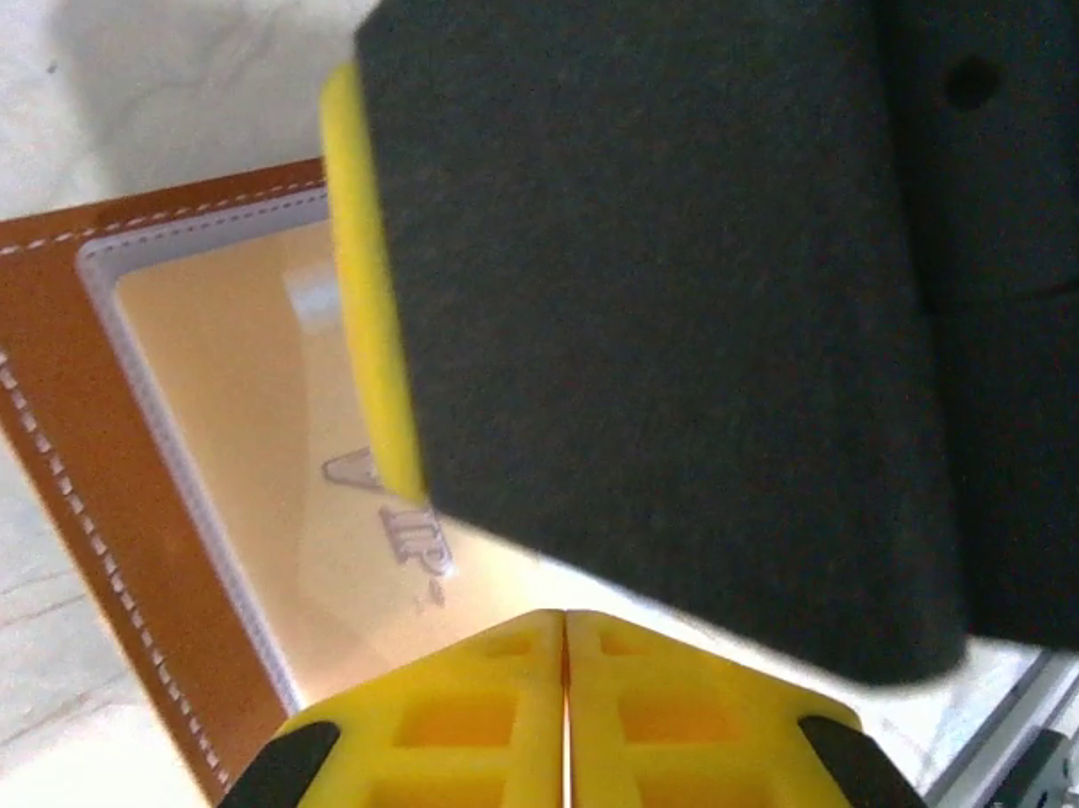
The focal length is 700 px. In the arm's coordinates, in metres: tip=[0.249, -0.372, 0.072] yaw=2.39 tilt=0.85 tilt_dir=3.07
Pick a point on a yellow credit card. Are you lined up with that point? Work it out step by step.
Yellow credit card: pixel (232, 417)
Going straight down, the gripper lands at: (386, 580)
Offset right in the picture ~ -0.027 m
Offset up in the picture ~ 0.031 m
Picture right, in the arm's axes = (cos(yaw), sin(yaw)) = (cos(2.39), sin(2.39)) = (-0.731, 0.683)
Picture up, in the arm's axes = (-sin(yaw), cos(yaw)) = (-0.683, -0.731)
Move = offset right * picture right + offset up * picture up = -0.027 * (-0.731, 0.683) + 0.031 * (-0.683, -0.731) = (-0.001, -0.041) m
Target = tip + move = (0.249, -0.372) + (-0.001, -0.041) = (0.248, -0.413) m
Length of the move = sqrt((-0.001)**2 + (-0.041)**2) = 0.041 m
Lined up (within 0.02 m)? 0.041 >= 0.02, so no
